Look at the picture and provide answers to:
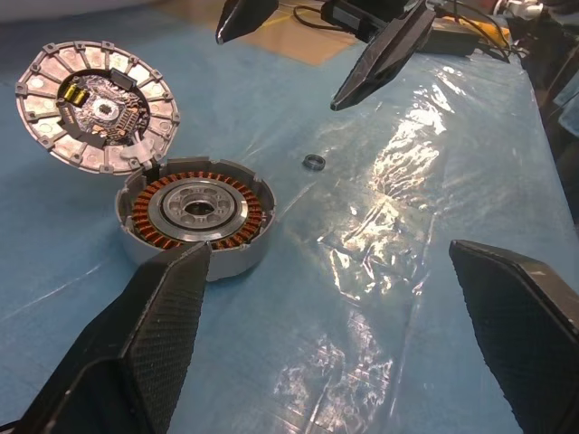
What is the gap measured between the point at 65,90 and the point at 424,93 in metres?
0.47

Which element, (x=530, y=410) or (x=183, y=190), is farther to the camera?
(x=183, y=190)

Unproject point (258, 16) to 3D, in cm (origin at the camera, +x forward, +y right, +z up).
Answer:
(19.6, -1.8, 11.5)

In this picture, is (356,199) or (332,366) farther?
(356,199)

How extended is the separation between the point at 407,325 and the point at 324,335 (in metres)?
0.05

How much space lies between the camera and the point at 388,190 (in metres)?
0.32

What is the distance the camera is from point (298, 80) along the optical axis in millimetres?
483

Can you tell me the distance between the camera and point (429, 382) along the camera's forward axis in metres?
0.19

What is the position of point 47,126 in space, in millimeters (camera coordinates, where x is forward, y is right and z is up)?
(204, -142, 56)

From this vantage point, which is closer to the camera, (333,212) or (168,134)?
(168,134)

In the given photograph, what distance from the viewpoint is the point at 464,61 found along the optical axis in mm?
720

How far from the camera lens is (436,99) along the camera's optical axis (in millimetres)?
520

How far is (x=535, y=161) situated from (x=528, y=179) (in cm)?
5.6

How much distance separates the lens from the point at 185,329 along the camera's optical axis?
8.5 cm

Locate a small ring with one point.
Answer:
[314,161]

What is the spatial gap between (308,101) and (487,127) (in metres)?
0.25

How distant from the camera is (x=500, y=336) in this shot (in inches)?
3.02

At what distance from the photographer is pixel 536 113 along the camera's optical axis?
56.3 cm
